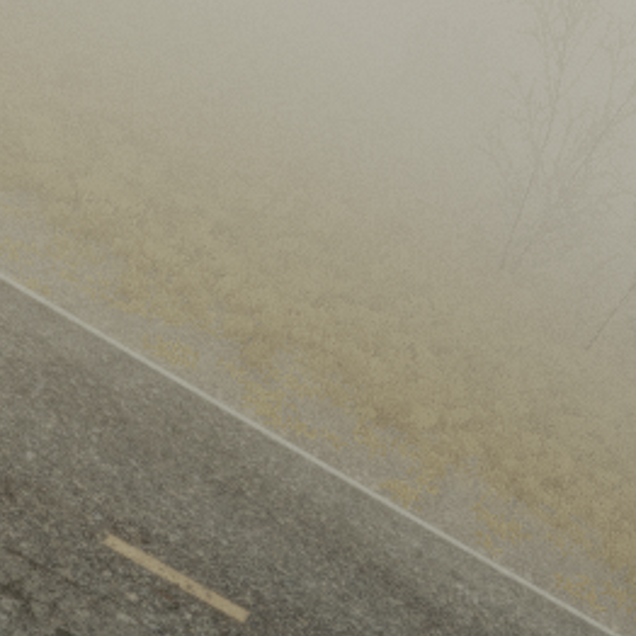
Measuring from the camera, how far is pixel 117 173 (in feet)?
60.4

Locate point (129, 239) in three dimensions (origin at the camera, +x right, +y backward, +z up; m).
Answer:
(-3.52, -15.80, 1.55)

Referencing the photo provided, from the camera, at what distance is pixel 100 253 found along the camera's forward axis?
14.9m

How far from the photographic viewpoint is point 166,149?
67.8 feet

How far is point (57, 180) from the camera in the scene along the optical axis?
52.6 feet

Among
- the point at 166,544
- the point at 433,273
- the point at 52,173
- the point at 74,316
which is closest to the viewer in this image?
the point at 166,544

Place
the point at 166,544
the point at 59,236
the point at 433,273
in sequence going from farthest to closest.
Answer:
1. the point at 433,273
2. the point at 59,236
3. the point at 166,544

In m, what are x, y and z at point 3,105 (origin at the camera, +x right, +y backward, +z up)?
(-6.78, -18.35, 4.73)

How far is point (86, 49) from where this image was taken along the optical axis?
24530mm

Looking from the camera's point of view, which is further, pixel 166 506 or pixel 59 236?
pixel 59 236

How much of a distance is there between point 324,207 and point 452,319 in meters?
5.55

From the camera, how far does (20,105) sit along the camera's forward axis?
1883 centimetres

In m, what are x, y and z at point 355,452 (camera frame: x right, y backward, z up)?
(0.72, -13.28, -2.28)

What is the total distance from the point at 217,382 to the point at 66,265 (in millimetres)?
3378

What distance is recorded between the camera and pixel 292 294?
665 inches

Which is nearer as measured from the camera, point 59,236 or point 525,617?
point 525,617

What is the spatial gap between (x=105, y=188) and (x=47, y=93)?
201 inches

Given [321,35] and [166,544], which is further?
[321,35]

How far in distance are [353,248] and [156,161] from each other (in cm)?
549

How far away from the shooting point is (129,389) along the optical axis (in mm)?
11548

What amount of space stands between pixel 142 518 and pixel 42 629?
188cm

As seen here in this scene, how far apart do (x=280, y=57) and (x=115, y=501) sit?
34936mm
